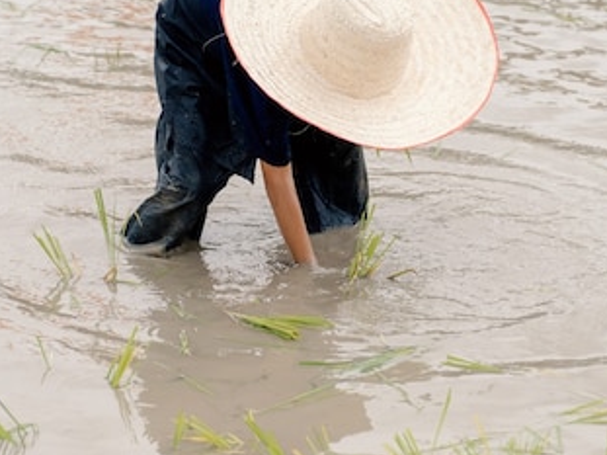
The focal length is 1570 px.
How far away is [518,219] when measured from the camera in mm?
4043

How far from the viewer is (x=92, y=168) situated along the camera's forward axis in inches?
170

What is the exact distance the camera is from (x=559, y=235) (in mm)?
3940

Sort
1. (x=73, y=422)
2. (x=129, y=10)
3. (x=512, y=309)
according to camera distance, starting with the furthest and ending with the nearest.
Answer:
(x=129, y=10)
(x=512, y=309)
(x=73, y=422)

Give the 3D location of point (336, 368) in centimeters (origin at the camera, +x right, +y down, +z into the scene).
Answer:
(7, 29, 318)

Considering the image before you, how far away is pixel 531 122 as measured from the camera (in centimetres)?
471

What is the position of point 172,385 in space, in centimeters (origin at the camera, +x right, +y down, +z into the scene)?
(-26, 31, 309)

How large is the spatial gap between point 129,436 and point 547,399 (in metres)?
0.82

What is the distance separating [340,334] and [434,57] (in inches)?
24.7

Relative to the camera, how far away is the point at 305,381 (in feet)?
10.3

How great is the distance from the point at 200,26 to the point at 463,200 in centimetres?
101

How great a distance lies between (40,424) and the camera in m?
2.88

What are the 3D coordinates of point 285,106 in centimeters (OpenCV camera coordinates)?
(-3, -24, 308)

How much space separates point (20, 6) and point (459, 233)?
7.53 feet

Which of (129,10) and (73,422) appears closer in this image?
(73,422)

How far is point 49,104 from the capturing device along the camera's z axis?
477 cm

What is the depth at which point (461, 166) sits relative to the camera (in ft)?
14.5

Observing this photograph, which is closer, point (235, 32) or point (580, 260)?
point (235, 32)

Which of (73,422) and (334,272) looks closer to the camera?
(73,422)

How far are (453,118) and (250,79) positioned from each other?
16.8 inches

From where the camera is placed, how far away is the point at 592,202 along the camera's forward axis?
4.15 m

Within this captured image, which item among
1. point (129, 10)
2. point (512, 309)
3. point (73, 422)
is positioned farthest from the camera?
point (129, 10)

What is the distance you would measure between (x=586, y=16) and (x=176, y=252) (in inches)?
94.2
